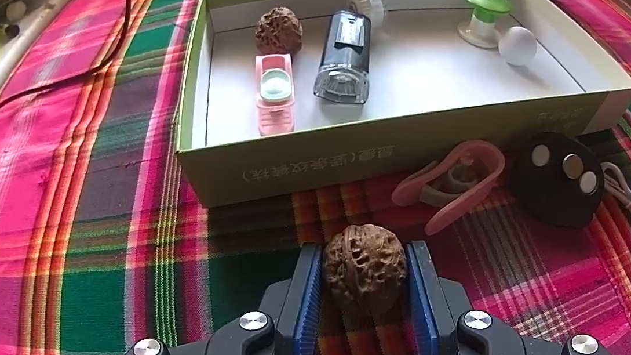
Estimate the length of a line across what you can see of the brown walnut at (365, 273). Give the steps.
True span ~ 3.1 cm
Opposite edges: (365, 224), (365, 317)
Apparent span = 317 - 224 = 93 px
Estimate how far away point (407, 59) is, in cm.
21.0
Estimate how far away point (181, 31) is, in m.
0.229
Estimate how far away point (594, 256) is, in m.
0.134
